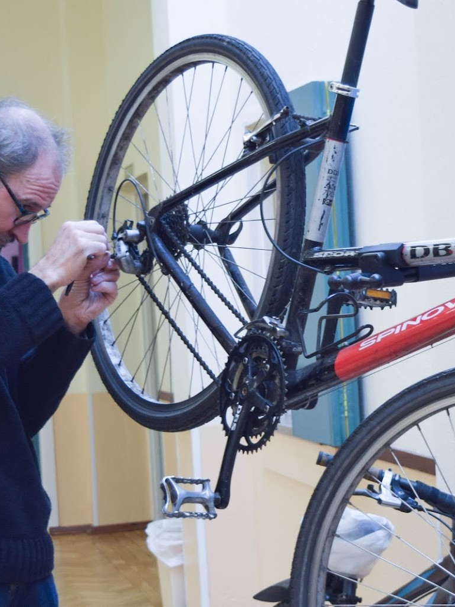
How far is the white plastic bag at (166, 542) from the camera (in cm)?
340.0
